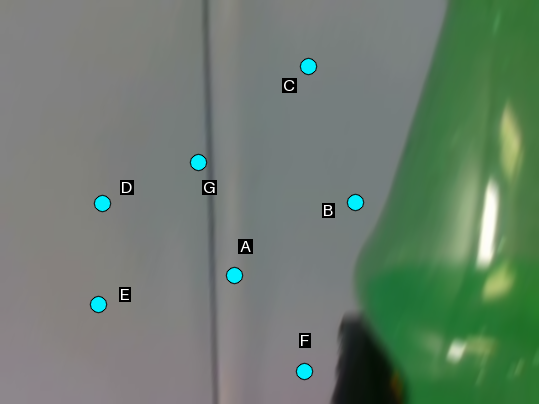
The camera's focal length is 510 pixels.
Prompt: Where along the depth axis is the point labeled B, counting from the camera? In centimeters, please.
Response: Maybe 37.9 cm.

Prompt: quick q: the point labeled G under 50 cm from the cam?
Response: yes

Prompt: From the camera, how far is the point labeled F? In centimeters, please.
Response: 39.2 cm from the camera.

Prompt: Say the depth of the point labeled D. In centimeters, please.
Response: The point labeled D sits about 30.3 cm away.

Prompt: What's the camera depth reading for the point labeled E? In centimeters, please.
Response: It's 31.3 cm away.

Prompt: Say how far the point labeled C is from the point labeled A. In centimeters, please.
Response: Straight line: 14.7 cm.

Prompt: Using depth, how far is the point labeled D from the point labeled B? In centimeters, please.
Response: About 17.7 cm, straight-line.

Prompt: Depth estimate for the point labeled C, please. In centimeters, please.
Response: Its depth is about 34.1 cm.

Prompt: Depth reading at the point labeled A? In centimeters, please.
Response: I'd estimate 34.9 cm.

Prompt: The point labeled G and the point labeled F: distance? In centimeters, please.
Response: About 18.1 cm, straight-line.

